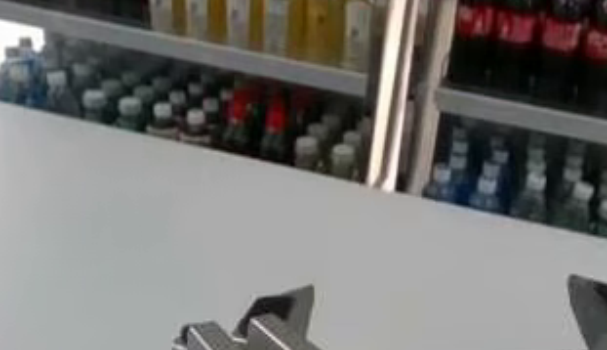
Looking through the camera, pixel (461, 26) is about 100.7 cm away.
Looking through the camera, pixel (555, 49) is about 97.6 cm away.
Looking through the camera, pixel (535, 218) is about 107.2 cm away.
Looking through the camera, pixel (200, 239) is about 50.1 cm away.
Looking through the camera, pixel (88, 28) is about 124.8 cm away.
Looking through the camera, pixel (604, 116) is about 97.7 cm away.
